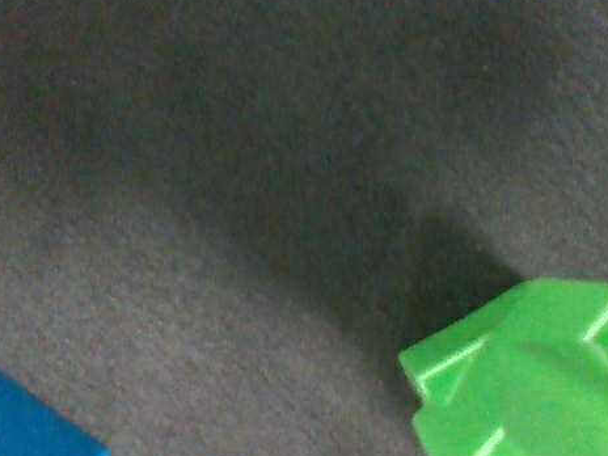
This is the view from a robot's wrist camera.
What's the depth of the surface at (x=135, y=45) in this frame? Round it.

7in

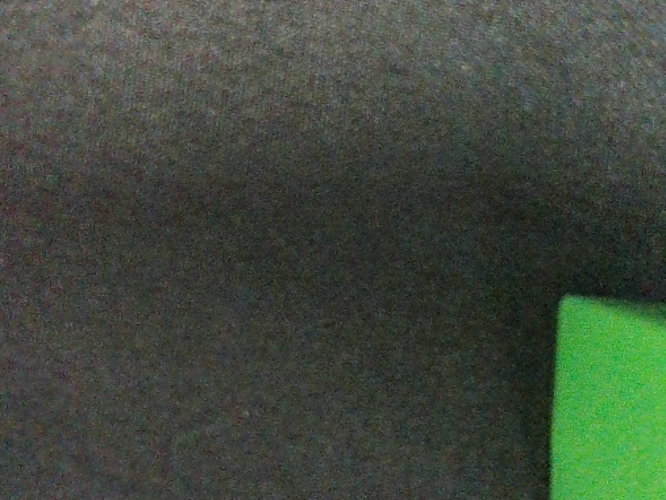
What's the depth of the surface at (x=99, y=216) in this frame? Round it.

4in

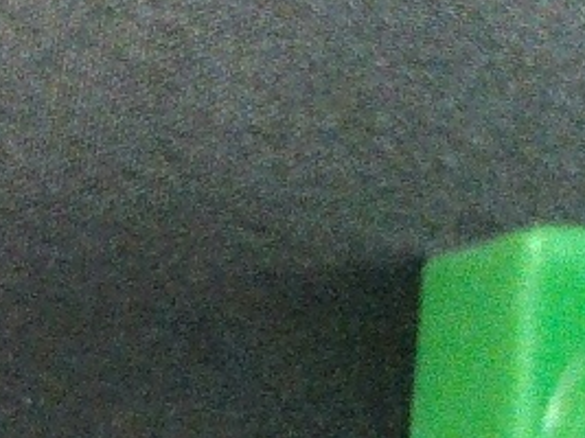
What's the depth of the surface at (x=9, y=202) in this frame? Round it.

5in

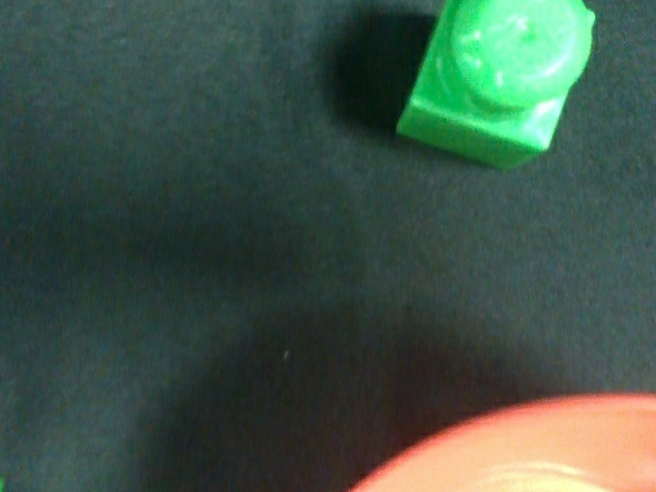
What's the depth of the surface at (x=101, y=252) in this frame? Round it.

8in

